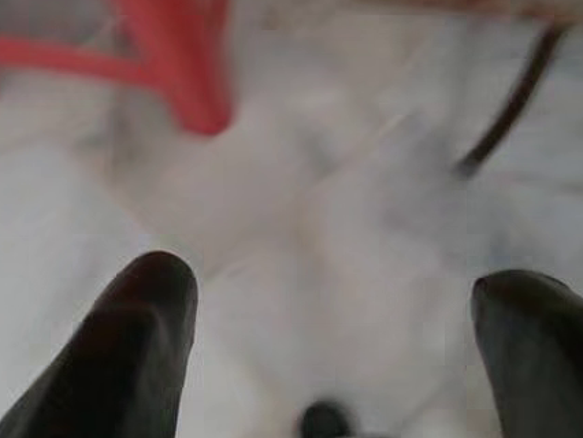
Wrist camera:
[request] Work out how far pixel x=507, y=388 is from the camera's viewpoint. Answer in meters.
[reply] ~0.090 m.
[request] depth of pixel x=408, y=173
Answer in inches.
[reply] ~27.0 in.
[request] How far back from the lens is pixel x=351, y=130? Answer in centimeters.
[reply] ~69.6 cm.
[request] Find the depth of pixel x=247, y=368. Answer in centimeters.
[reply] ~62.5 cm.
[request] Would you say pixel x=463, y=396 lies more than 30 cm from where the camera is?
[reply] Yes.
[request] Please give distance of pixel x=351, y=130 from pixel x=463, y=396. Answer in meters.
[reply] ~0.345 m.
